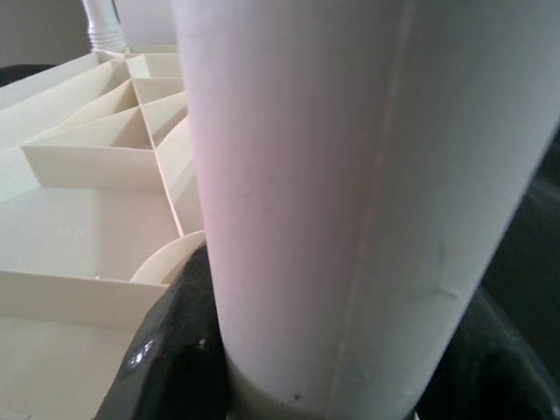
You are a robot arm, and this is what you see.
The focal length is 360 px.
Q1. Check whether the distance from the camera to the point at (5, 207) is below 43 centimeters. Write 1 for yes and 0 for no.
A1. 1

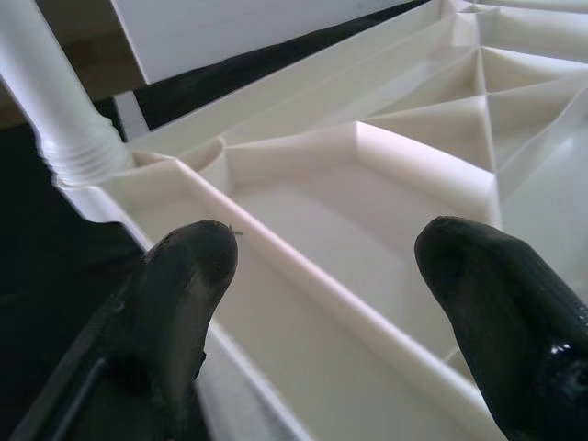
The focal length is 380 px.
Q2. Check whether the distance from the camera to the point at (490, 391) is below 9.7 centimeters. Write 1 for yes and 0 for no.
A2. 1

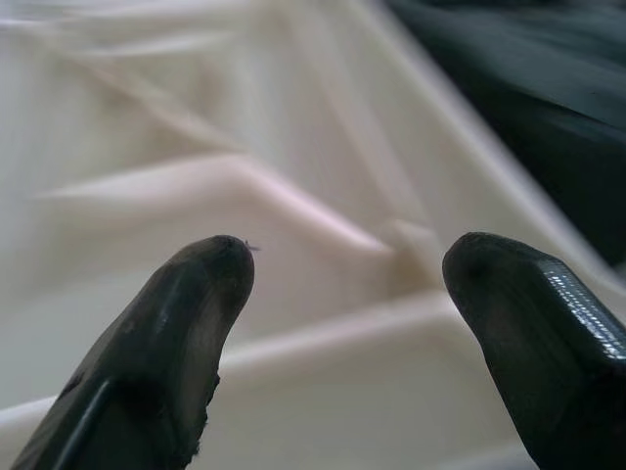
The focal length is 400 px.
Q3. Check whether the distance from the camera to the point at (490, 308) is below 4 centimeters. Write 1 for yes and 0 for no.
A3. 0

